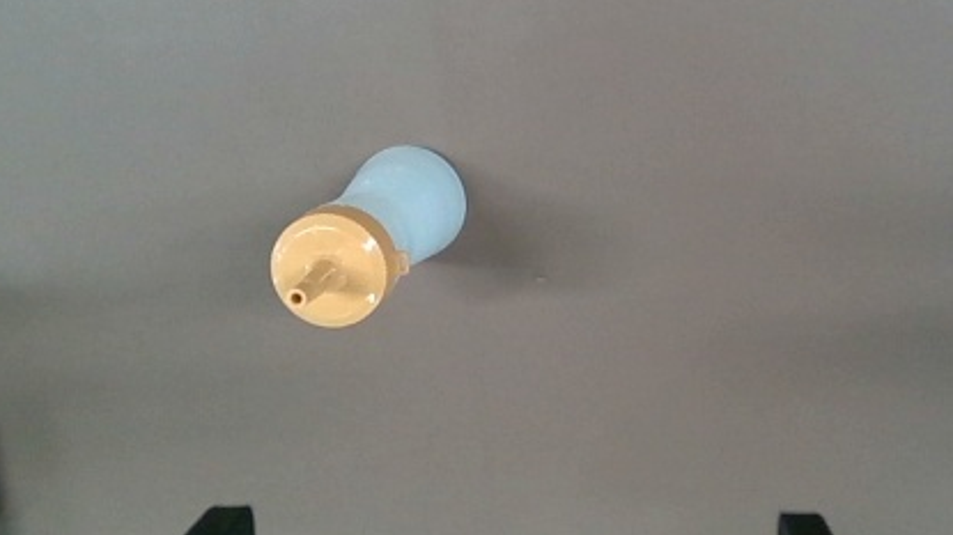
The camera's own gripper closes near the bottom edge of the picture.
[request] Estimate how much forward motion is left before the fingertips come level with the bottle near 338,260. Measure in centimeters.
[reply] 23.1
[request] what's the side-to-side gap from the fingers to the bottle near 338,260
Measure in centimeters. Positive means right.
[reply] -9.4
